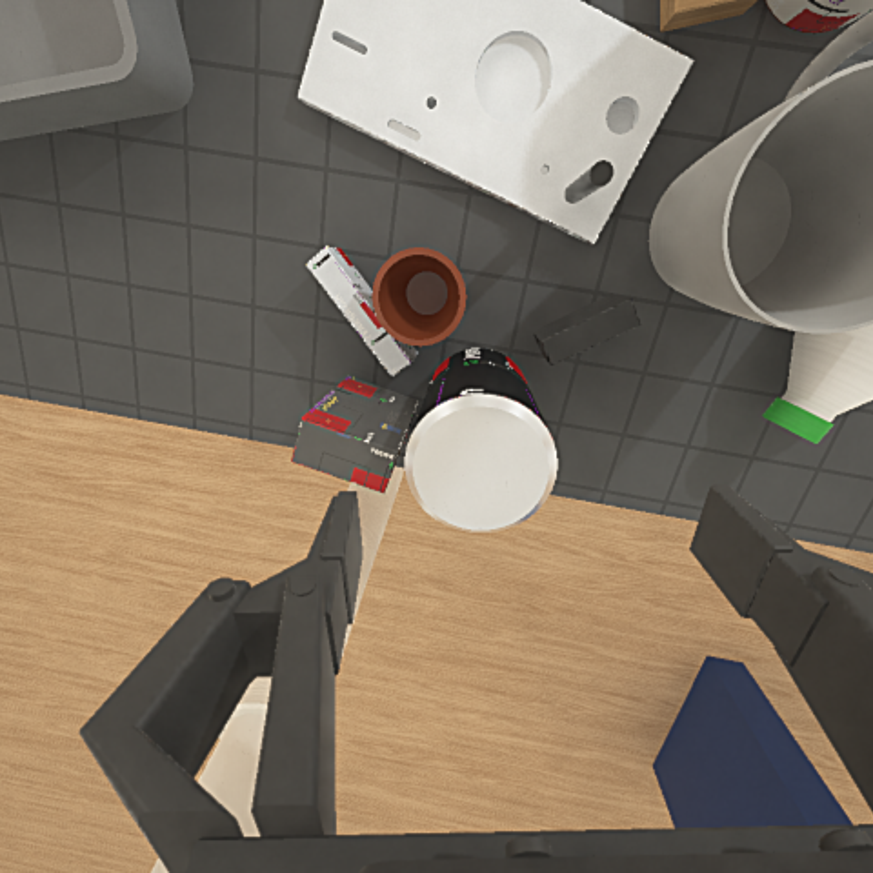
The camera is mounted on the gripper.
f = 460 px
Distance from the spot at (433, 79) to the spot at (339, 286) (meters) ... 0.118
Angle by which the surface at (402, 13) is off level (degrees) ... 0
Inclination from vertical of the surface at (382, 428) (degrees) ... 0
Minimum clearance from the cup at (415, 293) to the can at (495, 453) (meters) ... 0.016
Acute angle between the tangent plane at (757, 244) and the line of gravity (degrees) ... 90
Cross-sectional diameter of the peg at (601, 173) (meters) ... 0.010
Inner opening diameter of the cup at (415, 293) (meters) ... 0.044
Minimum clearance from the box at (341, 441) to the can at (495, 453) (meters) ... 0.007
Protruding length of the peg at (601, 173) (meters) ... 0.059
